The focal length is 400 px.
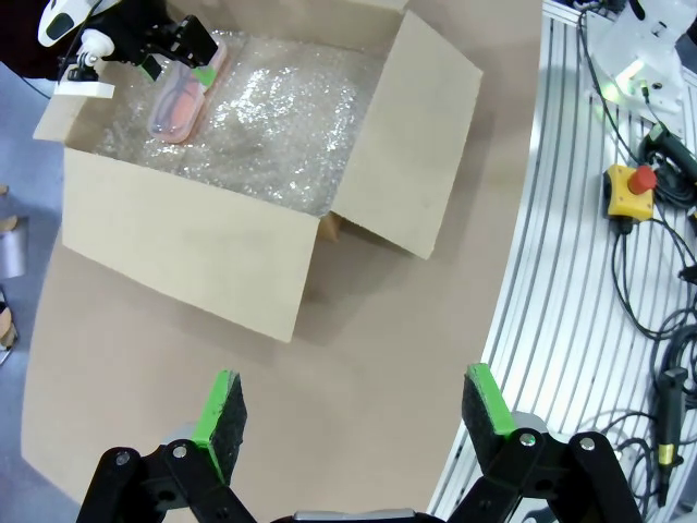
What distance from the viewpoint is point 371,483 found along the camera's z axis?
39.0cm

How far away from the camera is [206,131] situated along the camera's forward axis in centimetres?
45.8

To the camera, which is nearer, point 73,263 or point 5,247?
point 73,263

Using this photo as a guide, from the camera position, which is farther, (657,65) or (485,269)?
(657,65)

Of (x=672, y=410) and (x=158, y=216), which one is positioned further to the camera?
(x=672, y=410)

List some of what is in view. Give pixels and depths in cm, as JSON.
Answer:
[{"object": "translucent pink case", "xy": [180, 97], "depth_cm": 44.7}, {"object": "open cardboard box", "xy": [197, 263], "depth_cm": 33.1}, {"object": "red stop button", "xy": [645, 177], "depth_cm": 45.1}]

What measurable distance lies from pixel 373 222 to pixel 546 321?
0.357 metres

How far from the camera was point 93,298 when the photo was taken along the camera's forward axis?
44.8 centimetres

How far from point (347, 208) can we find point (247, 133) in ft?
0.671

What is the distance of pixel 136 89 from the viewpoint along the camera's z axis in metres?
0.460

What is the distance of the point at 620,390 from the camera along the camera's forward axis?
50.5cm

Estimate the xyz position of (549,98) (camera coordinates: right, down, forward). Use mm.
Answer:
(354, -295, 587)

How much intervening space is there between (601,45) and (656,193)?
0.974 ft

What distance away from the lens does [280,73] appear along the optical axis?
46.0 centimetres

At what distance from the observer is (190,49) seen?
35.8 centimetres

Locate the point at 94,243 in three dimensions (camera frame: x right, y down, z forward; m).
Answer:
(-0.285, -0.027, 0.382)

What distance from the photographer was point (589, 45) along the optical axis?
1.938 feet

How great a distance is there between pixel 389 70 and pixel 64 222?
1.361ft
